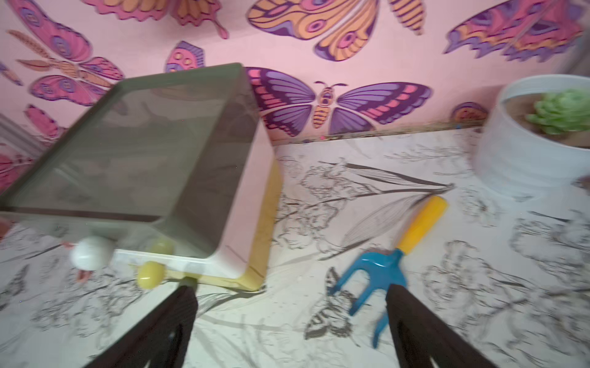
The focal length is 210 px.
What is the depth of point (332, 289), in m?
0.290
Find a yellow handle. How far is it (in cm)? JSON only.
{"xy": [431, 212], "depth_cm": 29.9}
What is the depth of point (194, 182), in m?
0.165
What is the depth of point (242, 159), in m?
0.245
